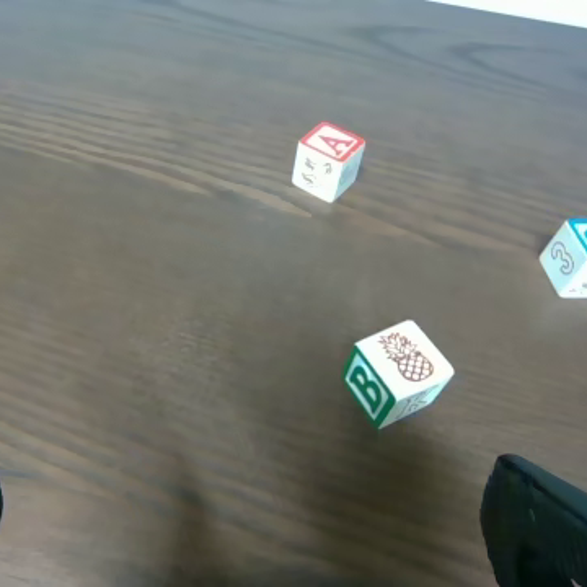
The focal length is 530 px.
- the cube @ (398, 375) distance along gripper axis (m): 0.10
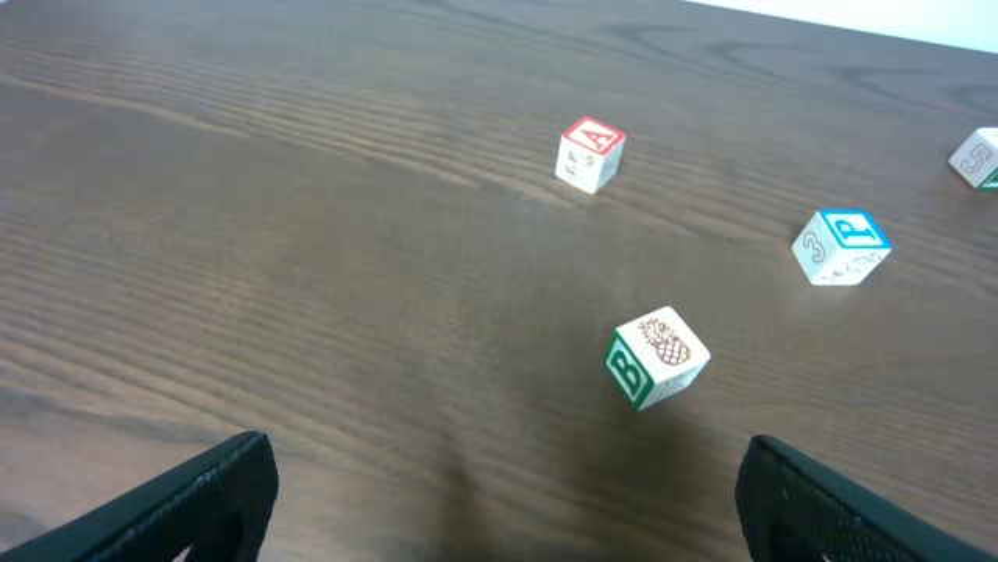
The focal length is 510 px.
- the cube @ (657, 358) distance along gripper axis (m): 0.10
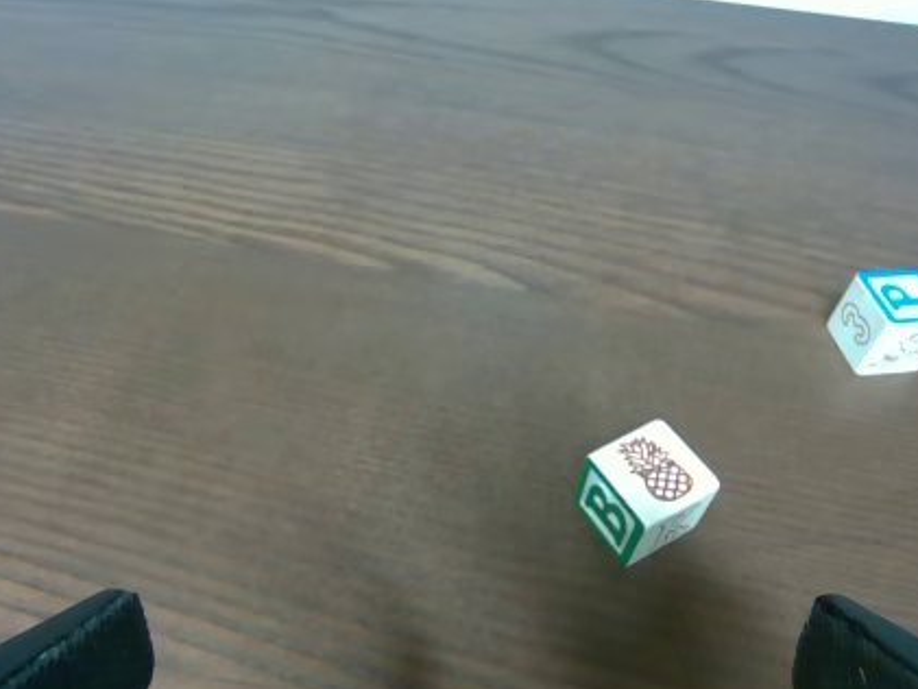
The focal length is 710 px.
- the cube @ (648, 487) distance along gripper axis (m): 0.11
